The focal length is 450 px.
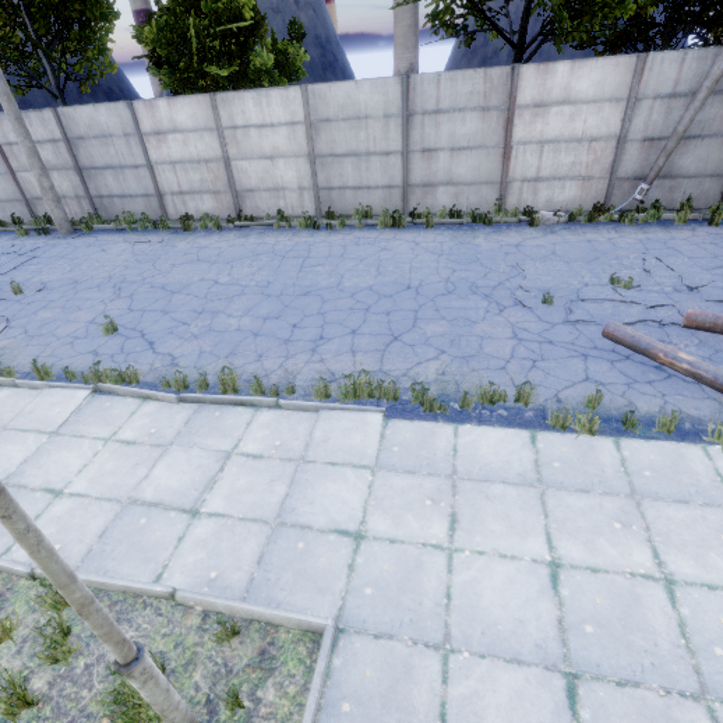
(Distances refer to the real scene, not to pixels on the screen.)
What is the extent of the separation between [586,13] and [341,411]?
1383 centimetres

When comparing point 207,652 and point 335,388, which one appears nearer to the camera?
point 207,652

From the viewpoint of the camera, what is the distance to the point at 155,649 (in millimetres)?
3967

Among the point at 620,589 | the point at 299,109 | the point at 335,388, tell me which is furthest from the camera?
the point at 299,109

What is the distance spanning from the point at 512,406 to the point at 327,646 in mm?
4133

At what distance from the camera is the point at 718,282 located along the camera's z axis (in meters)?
9.20

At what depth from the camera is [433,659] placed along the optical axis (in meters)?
3.79

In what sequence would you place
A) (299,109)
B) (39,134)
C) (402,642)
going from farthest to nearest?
1. (39,134)
2. (299,109)
3. (402,642)

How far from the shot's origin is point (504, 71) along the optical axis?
1232 cm

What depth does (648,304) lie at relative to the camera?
855 centimetres

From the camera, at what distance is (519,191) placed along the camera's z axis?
13682 millimetres

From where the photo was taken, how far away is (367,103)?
13.2 meters

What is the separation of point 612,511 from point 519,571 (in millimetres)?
1366

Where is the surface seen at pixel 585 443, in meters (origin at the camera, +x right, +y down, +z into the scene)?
(2.90, 1.08, 5.84)

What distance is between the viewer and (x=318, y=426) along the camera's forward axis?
633cm

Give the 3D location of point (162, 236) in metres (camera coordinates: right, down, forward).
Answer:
(-6.62, -4.10, 14.84)

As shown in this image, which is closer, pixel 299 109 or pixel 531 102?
pixel 531 102

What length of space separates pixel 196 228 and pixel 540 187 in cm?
1107

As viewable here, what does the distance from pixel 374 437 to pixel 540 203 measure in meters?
10.8

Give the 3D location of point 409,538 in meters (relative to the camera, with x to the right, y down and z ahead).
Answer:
(0.52, 1.94, 4.81)

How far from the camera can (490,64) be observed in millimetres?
70993

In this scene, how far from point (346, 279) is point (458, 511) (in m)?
6.93

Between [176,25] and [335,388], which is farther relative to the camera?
[176,25]
